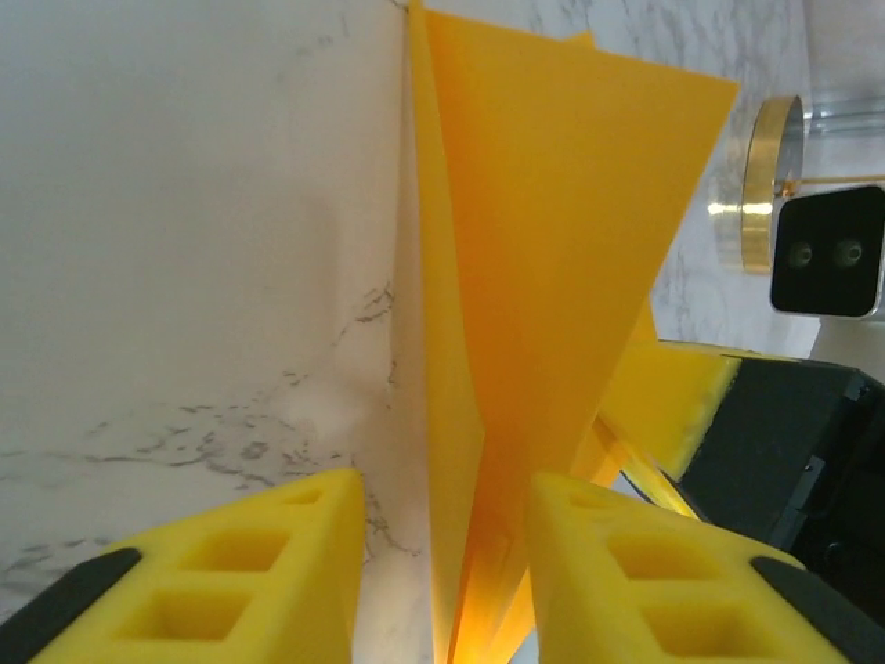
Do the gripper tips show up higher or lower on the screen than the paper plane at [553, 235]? lower
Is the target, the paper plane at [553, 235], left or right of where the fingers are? right
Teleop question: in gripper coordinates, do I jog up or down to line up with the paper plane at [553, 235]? up
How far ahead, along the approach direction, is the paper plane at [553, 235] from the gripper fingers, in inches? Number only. 2.0
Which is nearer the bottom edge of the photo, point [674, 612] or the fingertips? point [674, 612]
